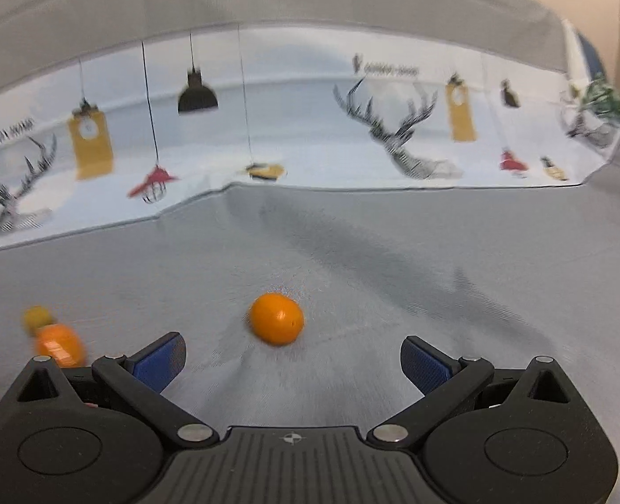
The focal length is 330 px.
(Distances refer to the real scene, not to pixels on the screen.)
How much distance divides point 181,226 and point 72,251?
4.92 inches

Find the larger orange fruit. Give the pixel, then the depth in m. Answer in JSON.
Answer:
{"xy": [60, 345], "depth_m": 0.168}

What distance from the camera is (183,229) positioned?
1.017 feet

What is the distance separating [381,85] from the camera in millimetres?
465

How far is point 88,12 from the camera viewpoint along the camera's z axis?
0.294 metres

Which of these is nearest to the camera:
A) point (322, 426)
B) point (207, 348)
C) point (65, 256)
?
point (322, 426)

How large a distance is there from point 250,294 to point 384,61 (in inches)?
16.66

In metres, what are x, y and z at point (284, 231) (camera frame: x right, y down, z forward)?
(-0.023, -0.019, 0.311)

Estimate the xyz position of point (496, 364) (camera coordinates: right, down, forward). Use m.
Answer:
(0.134, 0.079, 0.200)

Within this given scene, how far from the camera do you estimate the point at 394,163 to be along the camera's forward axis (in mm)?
470

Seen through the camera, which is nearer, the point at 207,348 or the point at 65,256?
the point at 207,348

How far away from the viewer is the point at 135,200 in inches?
14.02

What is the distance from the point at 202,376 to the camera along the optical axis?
0.193 m

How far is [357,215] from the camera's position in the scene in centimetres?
34.0

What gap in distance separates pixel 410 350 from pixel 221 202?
0.270 metres

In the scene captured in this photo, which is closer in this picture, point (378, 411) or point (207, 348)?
point (378, 411)

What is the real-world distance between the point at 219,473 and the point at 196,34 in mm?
484

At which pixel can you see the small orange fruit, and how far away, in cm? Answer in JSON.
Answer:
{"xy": [277, 318], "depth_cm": 21.5}

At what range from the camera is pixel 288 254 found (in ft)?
0.950
